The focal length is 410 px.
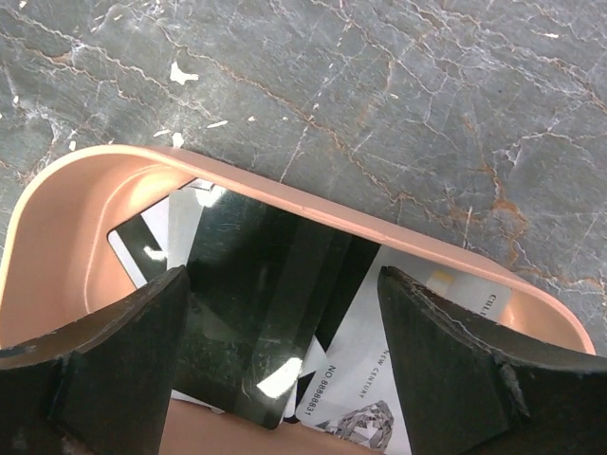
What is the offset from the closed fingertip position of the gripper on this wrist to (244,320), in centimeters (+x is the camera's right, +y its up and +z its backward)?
(-1.5, -1.8, -0.5)

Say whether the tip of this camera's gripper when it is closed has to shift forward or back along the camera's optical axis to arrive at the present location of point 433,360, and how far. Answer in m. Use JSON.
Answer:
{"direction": "back", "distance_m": 0.054}

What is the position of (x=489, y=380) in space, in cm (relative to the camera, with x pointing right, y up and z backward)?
(3.1, -2.6, -6.9)

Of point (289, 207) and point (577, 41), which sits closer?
point (289, 207)

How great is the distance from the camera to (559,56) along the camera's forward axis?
0.490ft

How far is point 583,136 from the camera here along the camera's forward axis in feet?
0.509

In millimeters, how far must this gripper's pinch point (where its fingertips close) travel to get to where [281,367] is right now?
38

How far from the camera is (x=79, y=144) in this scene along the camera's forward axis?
0.158 meters

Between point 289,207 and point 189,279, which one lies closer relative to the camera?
point 289,207

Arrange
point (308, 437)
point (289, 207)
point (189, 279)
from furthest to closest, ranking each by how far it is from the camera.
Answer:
point (308, 437)
point (189, 279)
point (289, 207)

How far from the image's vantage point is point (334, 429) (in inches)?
6.70

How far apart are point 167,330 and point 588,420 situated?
10.2 centimetres

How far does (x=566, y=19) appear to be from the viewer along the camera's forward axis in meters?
0.147

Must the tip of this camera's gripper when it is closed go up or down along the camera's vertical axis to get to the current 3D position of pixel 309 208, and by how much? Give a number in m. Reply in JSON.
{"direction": "up", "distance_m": 0.023}

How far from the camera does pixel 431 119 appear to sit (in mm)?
154

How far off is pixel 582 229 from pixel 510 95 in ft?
0.197

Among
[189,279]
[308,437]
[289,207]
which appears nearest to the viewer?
[289,207]

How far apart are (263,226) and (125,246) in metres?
0.055

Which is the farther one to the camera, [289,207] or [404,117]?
[404,117]

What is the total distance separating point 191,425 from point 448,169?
0.138m

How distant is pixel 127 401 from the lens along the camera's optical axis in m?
0.090

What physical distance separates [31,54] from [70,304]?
3.84 inches

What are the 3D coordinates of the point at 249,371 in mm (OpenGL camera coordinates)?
(-21, -56, -159)

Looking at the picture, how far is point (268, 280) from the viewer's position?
5.94 inches

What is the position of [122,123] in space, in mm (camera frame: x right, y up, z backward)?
(-70, 40, -156)

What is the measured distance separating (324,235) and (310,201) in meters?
0.018

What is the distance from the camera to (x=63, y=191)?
13.1cm
